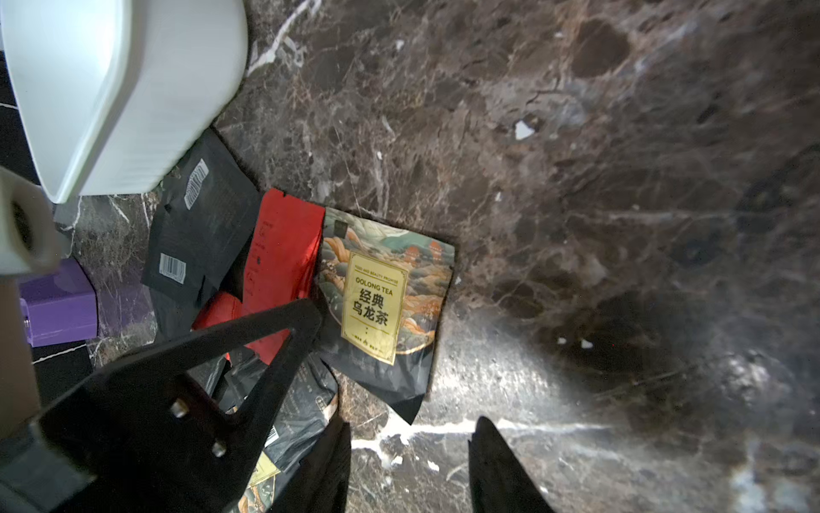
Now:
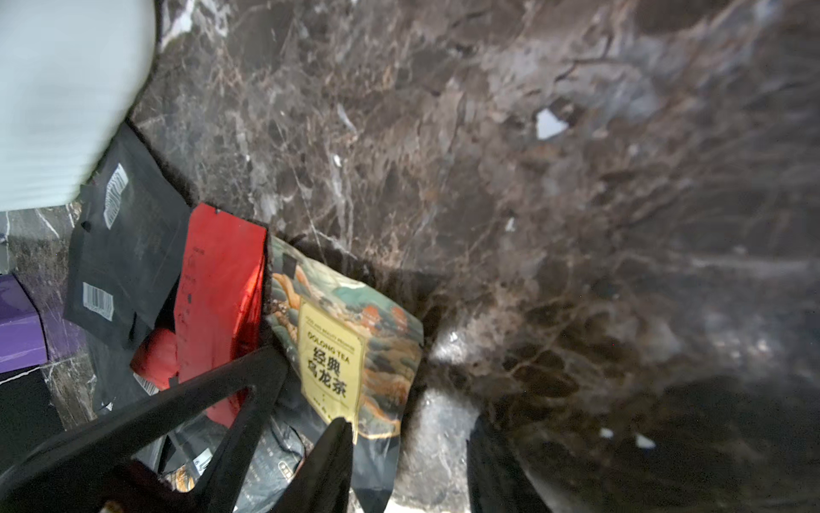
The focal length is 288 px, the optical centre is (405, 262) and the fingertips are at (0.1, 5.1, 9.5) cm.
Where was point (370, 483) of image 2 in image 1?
[404, 395]
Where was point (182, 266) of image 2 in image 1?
[252, 236]
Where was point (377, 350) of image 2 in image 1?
[416, 278]
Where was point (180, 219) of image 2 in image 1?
[250, 200]
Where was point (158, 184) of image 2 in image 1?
[234, 174]
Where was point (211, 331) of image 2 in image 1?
[274, 285]
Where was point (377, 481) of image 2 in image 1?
[411, 390]
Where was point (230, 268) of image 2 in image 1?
[294, 235]
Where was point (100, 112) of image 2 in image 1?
[197, 119]
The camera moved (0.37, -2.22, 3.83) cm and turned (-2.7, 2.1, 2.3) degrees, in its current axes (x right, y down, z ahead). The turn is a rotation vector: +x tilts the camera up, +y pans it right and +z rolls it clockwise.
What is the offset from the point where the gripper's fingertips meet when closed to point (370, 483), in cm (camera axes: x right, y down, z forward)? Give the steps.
In image 1: (404, 395)
Lens distortion: small
With the camera's turn undone = (404, 395) rotated by (2.7, -2.1, -2.3) degrees = (399, 379)
Disparity in y = 379 − 483 = -104 px
Pixels from centre = 379 − 262 = 117 px
Depth = (focal length × move down − pixels from centre × move ahead) / disparity = (288 × (-2.22) − 117 × 3.83) / (-104) = (-639.36 − 448.11) / (-104) = -1087.47 / (-104) = 10.5 cm
Right of the camera ≈ -1.3 cm
Down from the camera ≈ 7.5 cm
From the fingertips = (right, down, depth) − fingertips = (-1.3, 7.5, 10.5) − (0.1, 5.1, 9.5) = (-1.4, 2.4, 1.0) cm
Would the fingertips close on that exact spot? no
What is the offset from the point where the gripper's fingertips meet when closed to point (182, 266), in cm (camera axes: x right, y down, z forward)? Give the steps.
In image 1: (252, 236)
Lens distortion: small
With the camera's turn undone = (252, 236) rotated by (2.7, -2.1, -2.3) degrees = (236, 228)
Disparity in x = 236 − 182 = 54 px
Pixels from centre = 236 − 405 = -169 px
Depth = (focal length × move right − pixels from centre × move ahead) / disparity = (288 × 0.37 − (-169) × 3.83) / 54 = (106.56 − (-647.27)) / 54 = 753.83 / 54 = 14.0 cm
Right of the camera = (x − centre x) × depth / focal length = (182 − 405) × 14.0 / 288 = -10.8 cm
Down from the camera = (y − centre y) × depth / focal length = (266 − 262) × 14.0 / 288 = 0.2 cm
From the fingertips = (right, down, depth) − fingertips = (-10.8, 0.2, 14.0) − (0.1, 5.1, 9.5) = (-10.9, -4.9, 4.5) cm
Would the fingertips close on that exact spot? no
